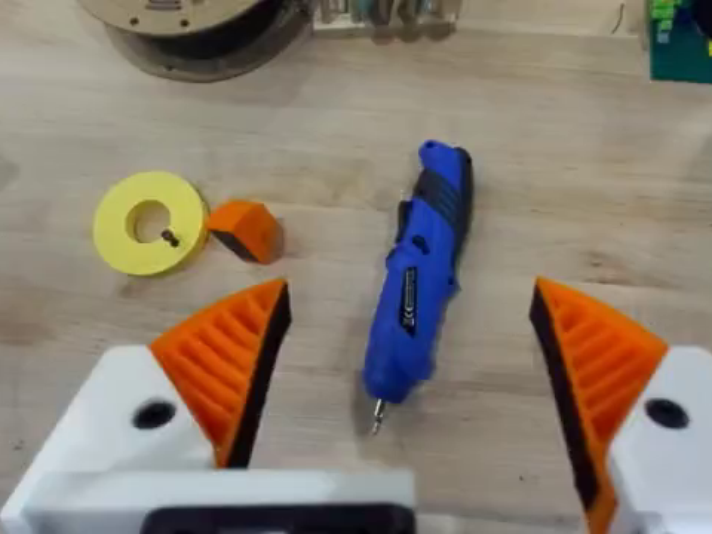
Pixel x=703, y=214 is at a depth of 0.418 m.
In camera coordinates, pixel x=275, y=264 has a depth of 0.443 m.
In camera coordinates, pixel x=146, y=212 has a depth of 0.462 m.
